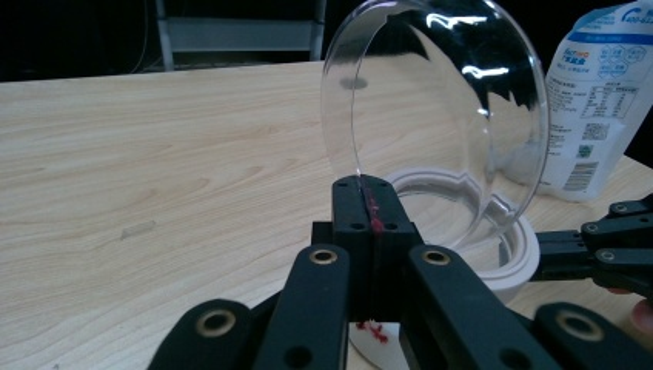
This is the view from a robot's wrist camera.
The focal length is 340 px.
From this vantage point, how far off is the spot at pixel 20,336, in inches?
6.9in.

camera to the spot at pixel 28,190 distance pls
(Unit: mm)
253mm.

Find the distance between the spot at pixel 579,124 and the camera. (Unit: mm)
301mm.

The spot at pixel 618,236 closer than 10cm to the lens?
No.

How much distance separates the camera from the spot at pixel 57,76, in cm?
129.8cm.

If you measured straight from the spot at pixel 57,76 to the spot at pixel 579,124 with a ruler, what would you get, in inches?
65.6in.

